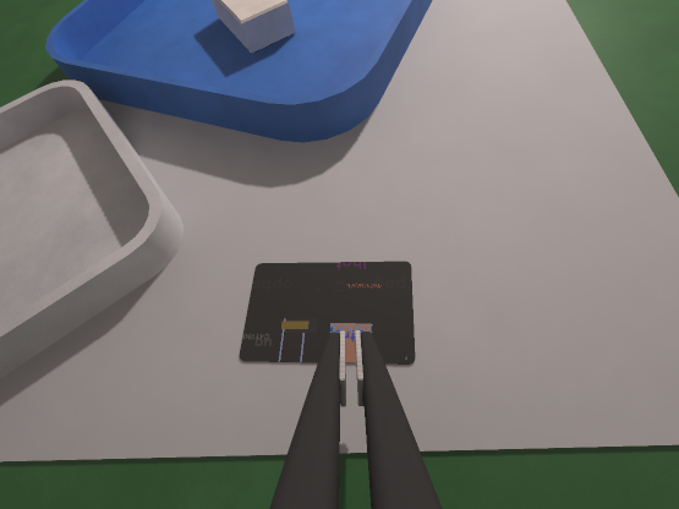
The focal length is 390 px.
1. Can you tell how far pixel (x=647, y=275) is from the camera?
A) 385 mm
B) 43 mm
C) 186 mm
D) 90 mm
C
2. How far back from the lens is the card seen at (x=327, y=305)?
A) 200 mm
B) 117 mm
A
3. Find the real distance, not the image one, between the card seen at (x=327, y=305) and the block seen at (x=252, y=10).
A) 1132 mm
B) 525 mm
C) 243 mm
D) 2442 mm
C
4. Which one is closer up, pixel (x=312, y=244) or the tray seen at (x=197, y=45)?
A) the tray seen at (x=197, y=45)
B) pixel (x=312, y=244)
B
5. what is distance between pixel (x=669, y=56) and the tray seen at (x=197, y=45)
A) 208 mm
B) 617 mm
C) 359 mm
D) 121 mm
C
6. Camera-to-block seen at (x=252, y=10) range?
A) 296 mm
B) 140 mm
A
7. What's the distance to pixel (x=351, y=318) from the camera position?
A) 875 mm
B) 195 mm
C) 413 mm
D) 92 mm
B
